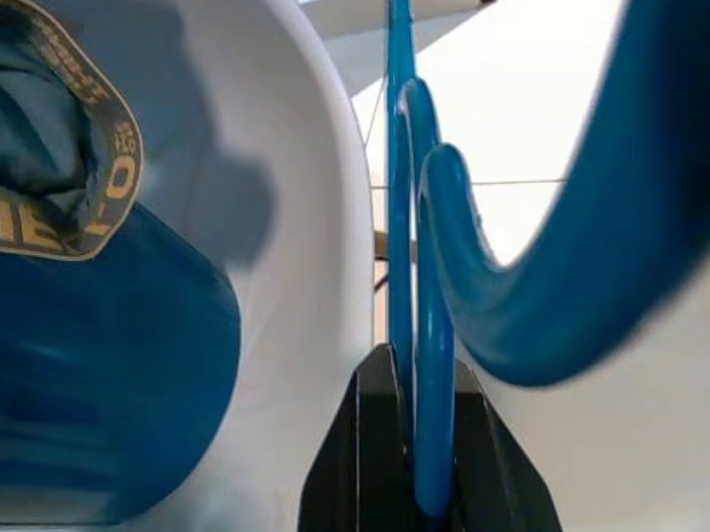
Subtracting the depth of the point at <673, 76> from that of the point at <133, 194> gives 0.18 m.
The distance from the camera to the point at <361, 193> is 0.35 m.
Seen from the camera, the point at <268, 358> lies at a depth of 0.39 m.
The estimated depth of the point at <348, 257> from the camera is 0.34 m.
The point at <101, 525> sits 0.41 m from the camera.
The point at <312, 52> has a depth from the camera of 0.36 m.
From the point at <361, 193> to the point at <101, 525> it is 0.30 m.
